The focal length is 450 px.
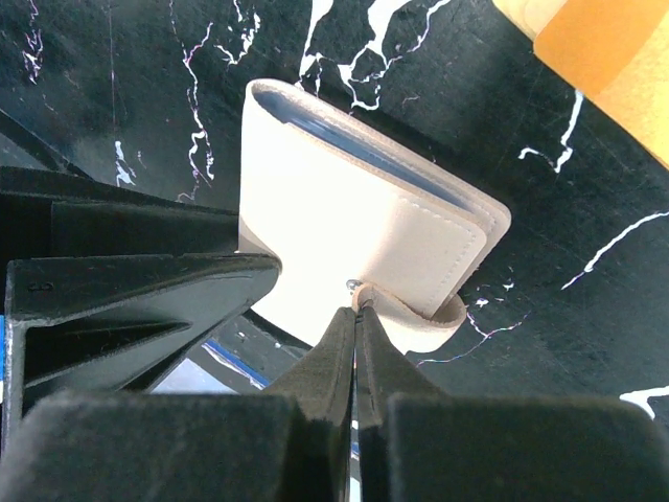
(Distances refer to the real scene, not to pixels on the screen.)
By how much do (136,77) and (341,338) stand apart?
11.9cm

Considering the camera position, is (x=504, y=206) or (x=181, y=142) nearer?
(x=504, y=206)

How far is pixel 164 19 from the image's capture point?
136 mm

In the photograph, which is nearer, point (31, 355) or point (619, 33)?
point (619, 33)

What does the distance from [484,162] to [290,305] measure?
9.8 cm

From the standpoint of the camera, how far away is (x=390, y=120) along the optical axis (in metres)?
0.118

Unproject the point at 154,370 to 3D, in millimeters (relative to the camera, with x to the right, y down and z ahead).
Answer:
(-61, 40, 156)

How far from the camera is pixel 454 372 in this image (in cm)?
18.4

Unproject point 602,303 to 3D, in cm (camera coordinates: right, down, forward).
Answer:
(7.5, 1.5, 12.1)

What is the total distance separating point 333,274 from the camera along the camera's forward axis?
15.4 centimetres

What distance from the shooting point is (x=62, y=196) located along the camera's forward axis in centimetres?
14.8

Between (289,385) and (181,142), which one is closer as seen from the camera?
(289,385)

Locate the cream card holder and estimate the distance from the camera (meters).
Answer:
[367, 209], 0.126 meters

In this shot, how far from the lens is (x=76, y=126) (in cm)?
20.5

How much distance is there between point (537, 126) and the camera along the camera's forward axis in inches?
3.88

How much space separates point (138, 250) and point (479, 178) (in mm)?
118

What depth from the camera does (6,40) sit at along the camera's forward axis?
0.187 meters

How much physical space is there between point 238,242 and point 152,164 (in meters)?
0.056
